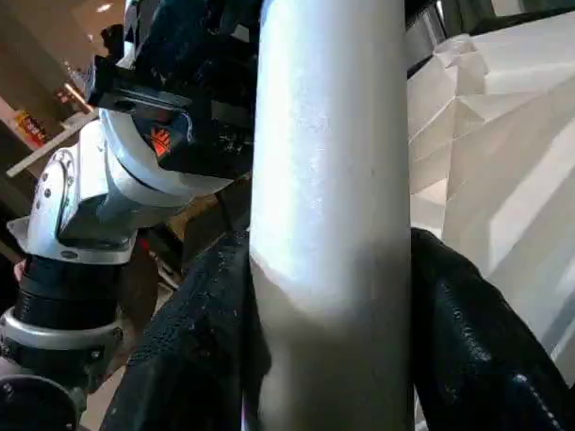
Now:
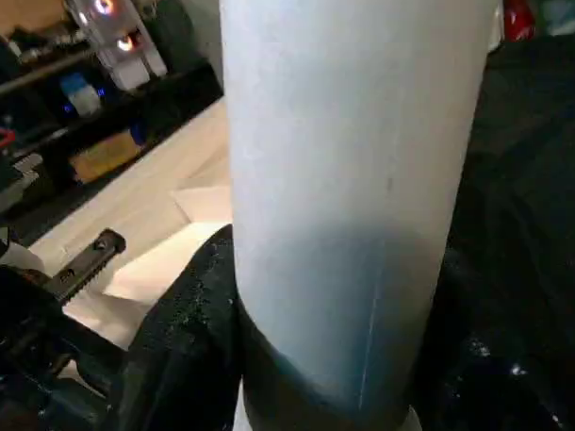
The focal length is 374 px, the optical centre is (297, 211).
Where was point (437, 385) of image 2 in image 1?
on the gripper
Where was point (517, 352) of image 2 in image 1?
on the gripper
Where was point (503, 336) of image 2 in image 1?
on the gripper
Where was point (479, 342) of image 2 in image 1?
on the gripper
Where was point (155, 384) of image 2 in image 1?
on the gripper
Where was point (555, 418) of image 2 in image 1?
on the gripper
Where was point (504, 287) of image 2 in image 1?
out of view
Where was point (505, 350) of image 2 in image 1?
on the gripper
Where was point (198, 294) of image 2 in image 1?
on the gripper
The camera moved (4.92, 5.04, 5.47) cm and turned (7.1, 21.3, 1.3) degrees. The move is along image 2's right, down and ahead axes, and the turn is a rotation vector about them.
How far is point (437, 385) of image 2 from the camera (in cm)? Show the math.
Same point in image 1: it moves with the camera, so can't triangulate
Depth ≈ 7.0 cm
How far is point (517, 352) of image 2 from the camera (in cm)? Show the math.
Same point in image 1: it moves with the camera, so can't triangulate
Depth ≈ 6.0 cm
